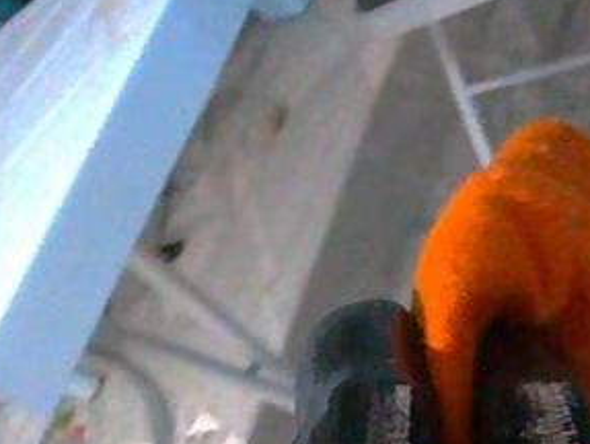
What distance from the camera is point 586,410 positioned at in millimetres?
67

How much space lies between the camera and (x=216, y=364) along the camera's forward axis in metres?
0.865

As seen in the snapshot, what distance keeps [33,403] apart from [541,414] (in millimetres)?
358

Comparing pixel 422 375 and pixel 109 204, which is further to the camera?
pixel 109 204

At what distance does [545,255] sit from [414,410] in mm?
25

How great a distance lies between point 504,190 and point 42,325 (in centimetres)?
34.5

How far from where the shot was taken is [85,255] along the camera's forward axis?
41.2 cm

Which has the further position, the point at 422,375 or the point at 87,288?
the point at 87,288

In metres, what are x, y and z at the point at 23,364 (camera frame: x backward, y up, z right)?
(-0.390, -0.066, -0.123)

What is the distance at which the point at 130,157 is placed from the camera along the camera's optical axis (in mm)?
434

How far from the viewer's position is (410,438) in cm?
6.5

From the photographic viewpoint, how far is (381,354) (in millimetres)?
75

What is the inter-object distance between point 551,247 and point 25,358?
0.347 metres

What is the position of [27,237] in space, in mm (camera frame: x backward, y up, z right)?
(-418, -8, -128)

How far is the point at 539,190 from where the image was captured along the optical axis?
84 mm

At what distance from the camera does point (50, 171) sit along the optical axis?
0.456 m

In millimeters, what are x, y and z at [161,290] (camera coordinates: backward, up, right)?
(-725, -60, -113)

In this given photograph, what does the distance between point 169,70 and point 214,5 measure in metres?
0.054

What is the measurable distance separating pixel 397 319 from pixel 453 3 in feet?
2.751

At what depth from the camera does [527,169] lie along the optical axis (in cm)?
8.7
